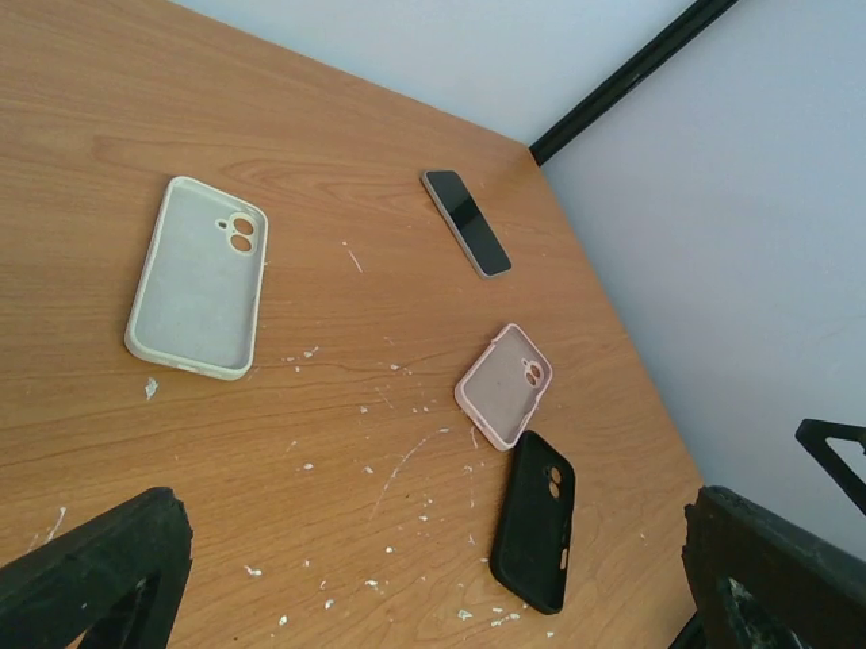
Where should a robot be, right or left of the pale phone case at (x=194, y=317), to pull it away from the side edge of the picture it's nearest?
right
If the two vertical halves of the frame changed places, would the pale phone case at (x=194, y=317) be found to the right of the centre line?
yes
